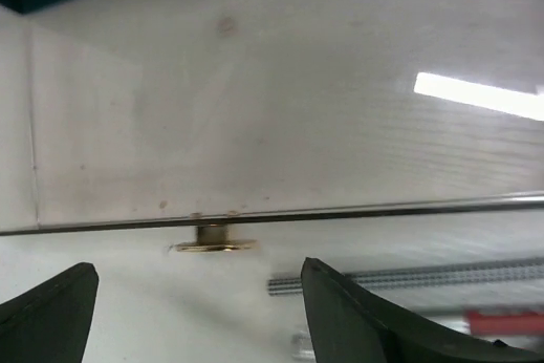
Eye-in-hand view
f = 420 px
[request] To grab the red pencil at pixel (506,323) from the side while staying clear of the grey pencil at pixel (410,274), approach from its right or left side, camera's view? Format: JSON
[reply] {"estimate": "right"}
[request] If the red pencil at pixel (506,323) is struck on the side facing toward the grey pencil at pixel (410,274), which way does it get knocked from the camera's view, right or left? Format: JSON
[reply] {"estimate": "right"}
